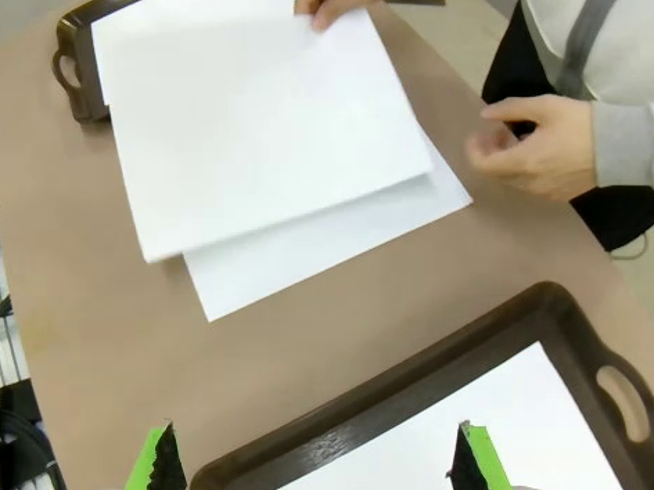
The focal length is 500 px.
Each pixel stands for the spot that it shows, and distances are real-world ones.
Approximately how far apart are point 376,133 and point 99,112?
14.23 inches

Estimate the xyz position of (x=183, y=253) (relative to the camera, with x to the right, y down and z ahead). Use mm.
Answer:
(-148, 8, 501)

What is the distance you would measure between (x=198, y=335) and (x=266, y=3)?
1.570 feet

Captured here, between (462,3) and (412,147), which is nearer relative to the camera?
(412,147)

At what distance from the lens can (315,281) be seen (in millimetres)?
481

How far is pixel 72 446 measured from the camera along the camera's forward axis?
0.420m

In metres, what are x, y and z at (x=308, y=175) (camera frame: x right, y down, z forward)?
(-0.018, -0.070, 0.495)

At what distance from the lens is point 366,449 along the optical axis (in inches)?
15.90

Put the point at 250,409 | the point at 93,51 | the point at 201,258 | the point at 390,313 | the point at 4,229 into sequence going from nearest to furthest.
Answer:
1. the point at 250,409
2. the point at 390,313
3. the point at 201,258
4. the point at 4,229
5. the point at 93,51

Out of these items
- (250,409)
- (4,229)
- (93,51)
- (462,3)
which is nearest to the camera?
(250,409)

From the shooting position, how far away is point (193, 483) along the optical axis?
0.379 metres

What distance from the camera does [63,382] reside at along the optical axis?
44.8 centimetres

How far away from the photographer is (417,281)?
475mm

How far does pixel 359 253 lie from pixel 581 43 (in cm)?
34.8

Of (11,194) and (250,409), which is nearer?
(250,409)

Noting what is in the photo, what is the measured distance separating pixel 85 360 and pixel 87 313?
0.167ft

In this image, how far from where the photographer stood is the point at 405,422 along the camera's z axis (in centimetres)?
41.2

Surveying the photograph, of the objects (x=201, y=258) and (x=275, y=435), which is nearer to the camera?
(x=275, y=435)

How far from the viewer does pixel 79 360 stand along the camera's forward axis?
0.458 meters

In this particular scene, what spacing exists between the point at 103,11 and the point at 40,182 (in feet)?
1.041

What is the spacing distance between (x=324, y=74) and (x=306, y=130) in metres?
0.064

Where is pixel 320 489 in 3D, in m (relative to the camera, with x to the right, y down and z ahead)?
(-0.004, 0.208, 0.391)

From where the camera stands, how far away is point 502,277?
0.472m
